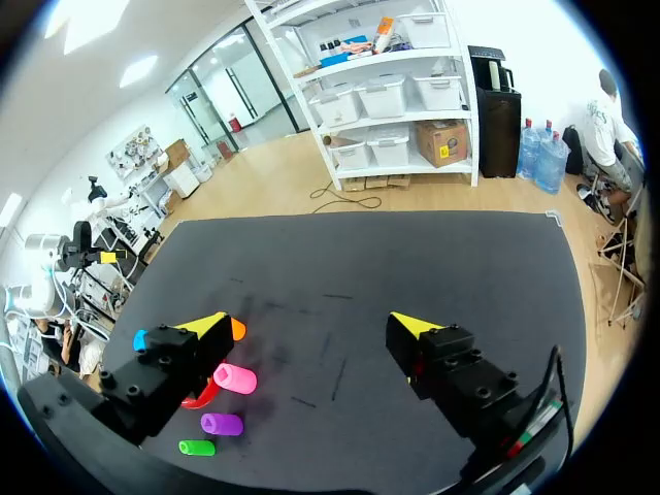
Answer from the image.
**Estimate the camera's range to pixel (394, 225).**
It's roughly 36.0 cm from the lens.

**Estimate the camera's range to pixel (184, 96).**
It's roughly 308.6 cm from the lens.

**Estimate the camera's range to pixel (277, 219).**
It's roughly 50.5 cm from the lens.

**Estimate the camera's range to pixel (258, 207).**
It's roughly 204.4 cm from the lens.

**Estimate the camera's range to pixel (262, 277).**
It's roughly 40.0 cm from the lens.

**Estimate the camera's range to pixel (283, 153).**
It's roughly 281.6 cm from the lens.

